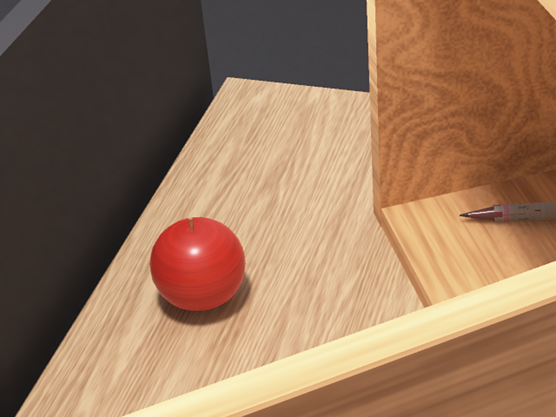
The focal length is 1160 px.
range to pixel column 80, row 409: 73 cm
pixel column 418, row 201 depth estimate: 84 cm
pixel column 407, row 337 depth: 32 cm
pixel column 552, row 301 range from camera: 32 cm
